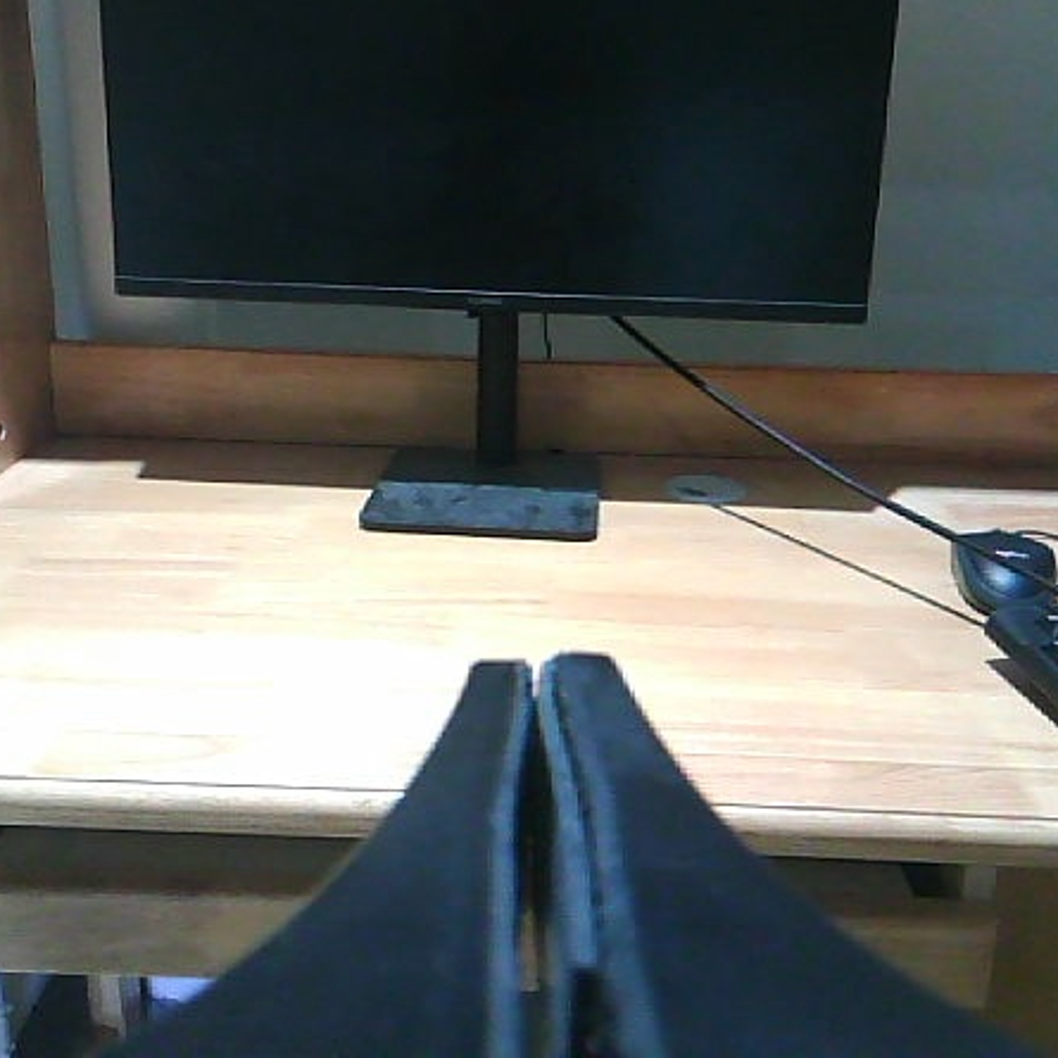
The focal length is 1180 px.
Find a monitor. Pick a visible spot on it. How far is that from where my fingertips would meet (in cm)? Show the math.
Where the fingertips would meet: at (544, 742), depth ≈ 12.0 cm
Monitor: at (493, 122), depth ≈ 83.2 cm
Forward = object depth - fingertip depth = 83.2 - 12.0 = 71.2 cm
Right of the fingertips ≈ -3.5 cm
Down from the fingertips ≈ -25.9 cm
Total distance = √(forward² + right² + down²) = √(71.2² + (-3.5)² + (-25.9)²) = 75.8 cm
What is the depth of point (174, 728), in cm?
59.1
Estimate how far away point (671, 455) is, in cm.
103.5
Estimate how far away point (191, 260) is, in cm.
85.1
